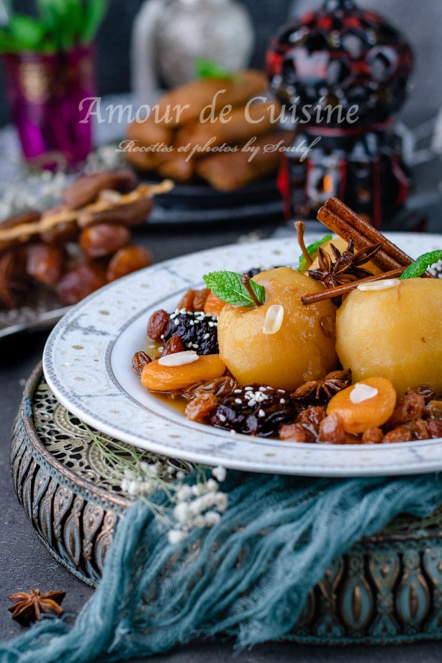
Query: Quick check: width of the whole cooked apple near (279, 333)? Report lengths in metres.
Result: 0.060 m
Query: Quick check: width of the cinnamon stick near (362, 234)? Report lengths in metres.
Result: 0.014 m
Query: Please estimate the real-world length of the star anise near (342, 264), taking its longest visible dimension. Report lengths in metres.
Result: 0.038 m
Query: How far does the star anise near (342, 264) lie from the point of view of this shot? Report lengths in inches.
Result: 23.9 in
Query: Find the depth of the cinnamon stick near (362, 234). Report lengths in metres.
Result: 0.629 m
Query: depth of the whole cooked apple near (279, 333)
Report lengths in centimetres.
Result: 58.8 cm
